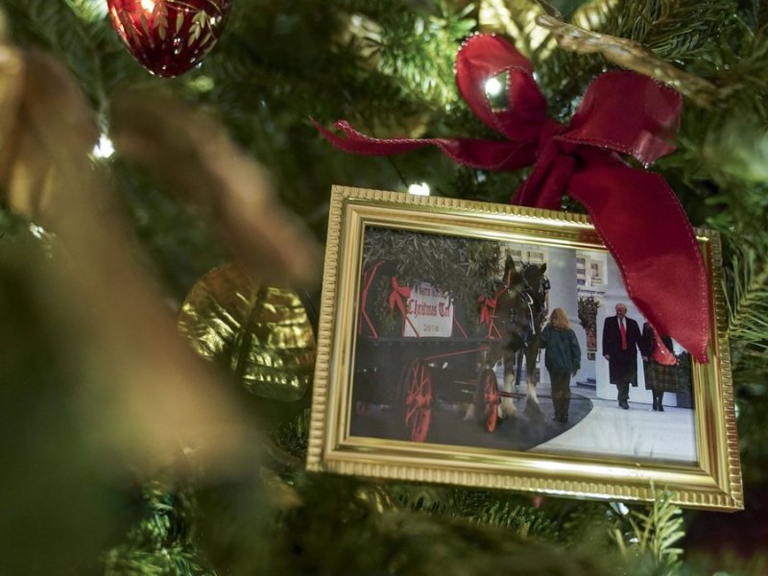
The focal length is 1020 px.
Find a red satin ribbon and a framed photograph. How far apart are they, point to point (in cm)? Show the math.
Red satin ribbon: pixel (586, 173), depth ≈ 34.1 cm
Framed photograph: pixel (511, 360), depth ≈ 31.5 cm
Offset in the image plane ≈ 6.7 cm
Depth offset = 34.1 − 31.5 = 2.6 cm
Straight-line distance = √(offset in the image plane² + depth offset²) = √(6.7² + 2.6²) = 7.2 cm
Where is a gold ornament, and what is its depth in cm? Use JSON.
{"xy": [252, 331], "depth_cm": 34.9}
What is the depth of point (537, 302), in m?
0.322
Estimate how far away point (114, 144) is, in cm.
40.2
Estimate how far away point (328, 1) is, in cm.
39.7
